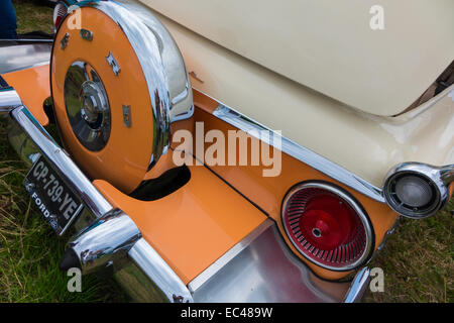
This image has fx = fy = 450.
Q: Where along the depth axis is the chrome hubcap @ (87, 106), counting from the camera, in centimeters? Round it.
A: 152 centimeters.
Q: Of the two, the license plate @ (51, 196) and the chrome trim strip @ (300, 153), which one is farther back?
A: My answer is the license plate.
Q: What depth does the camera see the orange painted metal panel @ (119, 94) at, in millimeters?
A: The camera is 1431 millimeters from the orange painted metal panel @ (119, 94).
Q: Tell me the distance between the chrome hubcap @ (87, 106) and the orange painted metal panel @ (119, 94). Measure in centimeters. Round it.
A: I'd say 16 centimeters.
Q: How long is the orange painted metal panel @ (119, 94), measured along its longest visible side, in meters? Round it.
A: 0.62 meters end to end.
